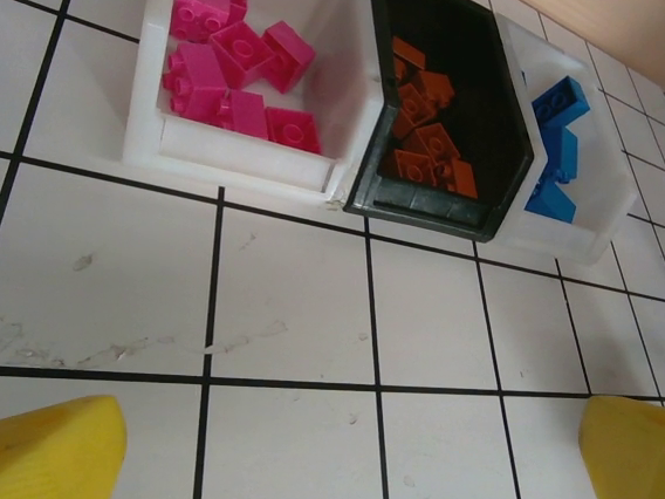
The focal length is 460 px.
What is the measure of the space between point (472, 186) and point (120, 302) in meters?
0.24

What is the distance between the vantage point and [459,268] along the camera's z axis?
342 mm

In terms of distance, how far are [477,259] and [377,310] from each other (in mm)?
109

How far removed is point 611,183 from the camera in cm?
36.8

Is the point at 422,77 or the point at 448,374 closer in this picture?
the point at 448,374

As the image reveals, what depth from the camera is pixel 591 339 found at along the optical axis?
1.265ft

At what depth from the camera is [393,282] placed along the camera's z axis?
307 millimetres

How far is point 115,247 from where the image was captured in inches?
9.09

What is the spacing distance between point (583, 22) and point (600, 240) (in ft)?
1.42

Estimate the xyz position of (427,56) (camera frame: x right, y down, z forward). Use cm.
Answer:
(7.9, -16.0, 38.1)

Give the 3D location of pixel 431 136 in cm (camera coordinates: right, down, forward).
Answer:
(7.7, -8.7, 35.7)

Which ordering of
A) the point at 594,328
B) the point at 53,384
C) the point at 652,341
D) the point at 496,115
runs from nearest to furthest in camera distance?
the point at 53,384
the point at 496,115
the point at 594,328
the point at 652,341

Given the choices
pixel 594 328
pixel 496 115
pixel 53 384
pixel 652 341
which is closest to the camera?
pixel 53 384

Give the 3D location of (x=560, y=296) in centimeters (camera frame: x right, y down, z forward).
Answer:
(19.4, 4.0, 38.8)

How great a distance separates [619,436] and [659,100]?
82.8cm

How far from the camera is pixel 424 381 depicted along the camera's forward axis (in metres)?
0.29

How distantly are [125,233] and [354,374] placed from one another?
145mm

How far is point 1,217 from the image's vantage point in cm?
21.2

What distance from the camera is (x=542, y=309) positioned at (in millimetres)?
370

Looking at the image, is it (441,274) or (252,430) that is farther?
(441,274)

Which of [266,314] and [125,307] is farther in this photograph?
[266,314]

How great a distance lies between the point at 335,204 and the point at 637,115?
0.59 metres

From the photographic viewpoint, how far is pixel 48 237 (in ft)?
0.72
